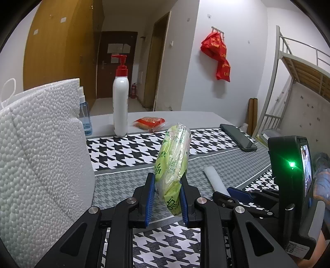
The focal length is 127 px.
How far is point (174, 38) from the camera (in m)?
1.292
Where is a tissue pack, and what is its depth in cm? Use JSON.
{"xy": [172, 165], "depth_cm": 11.2}
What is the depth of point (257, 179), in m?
0.238
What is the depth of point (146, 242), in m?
0.121
